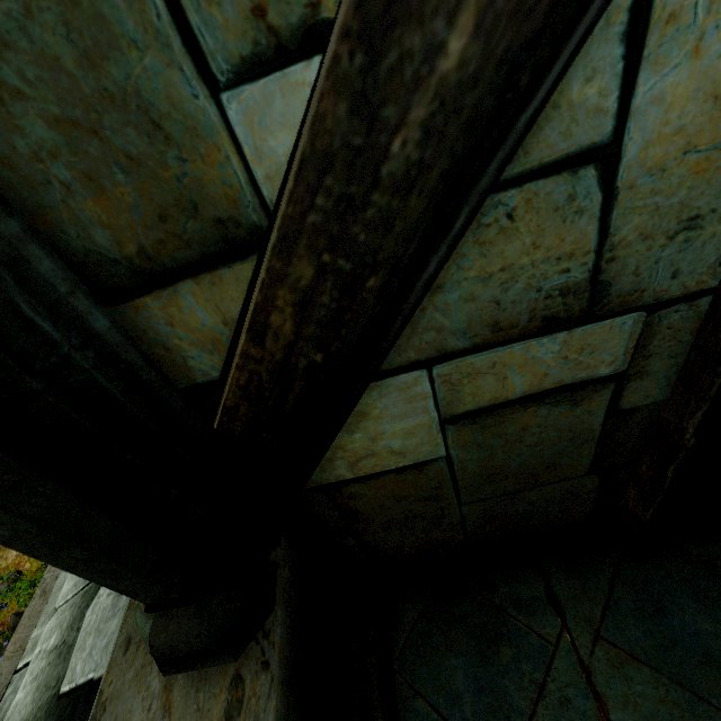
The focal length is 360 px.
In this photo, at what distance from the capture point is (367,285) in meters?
0.73

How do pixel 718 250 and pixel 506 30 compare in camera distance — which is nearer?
pixel 506 30

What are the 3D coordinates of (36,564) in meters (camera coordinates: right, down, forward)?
(-7.96, 5.02, 8.86)

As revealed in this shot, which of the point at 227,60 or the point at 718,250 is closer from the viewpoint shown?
the point at 227,60

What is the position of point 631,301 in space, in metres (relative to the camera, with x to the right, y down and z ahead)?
(0.65, -0.14, 0.87)

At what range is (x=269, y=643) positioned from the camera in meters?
1.02

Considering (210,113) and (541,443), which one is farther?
(541,443)

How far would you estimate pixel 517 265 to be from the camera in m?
0.77

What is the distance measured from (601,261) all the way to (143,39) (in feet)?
2.91

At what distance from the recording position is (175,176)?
1.83ft

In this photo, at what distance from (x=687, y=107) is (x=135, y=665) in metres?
1.98

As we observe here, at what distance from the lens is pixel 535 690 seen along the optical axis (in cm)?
139

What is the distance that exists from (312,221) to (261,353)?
323mm

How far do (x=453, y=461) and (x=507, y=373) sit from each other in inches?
16.4

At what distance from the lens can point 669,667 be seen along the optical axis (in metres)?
1.34

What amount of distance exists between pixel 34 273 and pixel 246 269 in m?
0.33

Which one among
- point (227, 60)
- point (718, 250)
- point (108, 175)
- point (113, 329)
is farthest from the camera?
point (718, 250)

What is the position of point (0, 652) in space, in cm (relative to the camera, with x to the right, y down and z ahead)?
(-743, 604, 745)

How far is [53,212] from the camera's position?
574 millimetres

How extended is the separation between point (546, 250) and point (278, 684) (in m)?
1.25

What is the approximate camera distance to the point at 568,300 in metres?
0.85

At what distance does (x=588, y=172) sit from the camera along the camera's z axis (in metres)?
0.66

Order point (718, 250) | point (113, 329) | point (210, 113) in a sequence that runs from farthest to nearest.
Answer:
point (718, 250) > point (113, 329) > point (210, 113)
